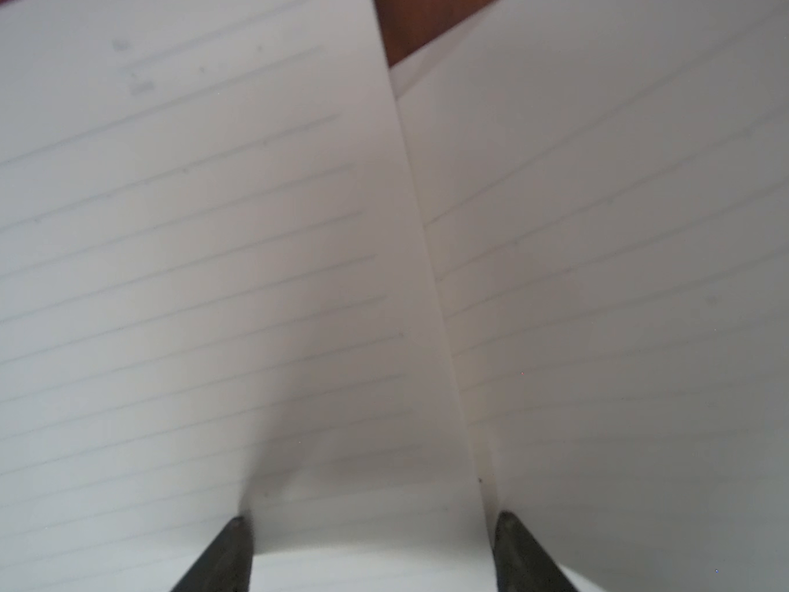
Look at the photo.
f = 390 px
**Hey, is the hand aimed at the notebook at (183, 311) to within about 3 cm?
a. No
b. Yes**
a

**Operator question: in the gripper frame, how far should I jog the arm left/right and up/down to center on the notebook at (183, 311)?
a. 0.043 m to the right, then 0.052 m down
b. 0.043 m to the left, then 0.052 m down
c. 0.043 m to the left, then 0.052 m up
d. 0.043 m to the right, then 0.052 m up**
c

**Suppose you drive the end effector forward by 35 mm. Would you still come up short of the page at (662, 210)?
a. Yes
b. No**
b

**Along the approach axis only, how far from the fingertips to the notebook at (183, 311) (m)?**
0.012 m

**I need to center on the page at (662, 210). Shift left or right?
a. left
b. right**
b

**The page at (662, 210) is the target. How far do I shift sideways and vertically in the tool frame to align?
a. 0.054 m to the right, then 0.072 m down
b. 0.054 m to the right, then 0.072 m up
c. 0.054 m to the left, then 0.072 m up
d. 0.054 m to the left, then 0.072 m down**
b

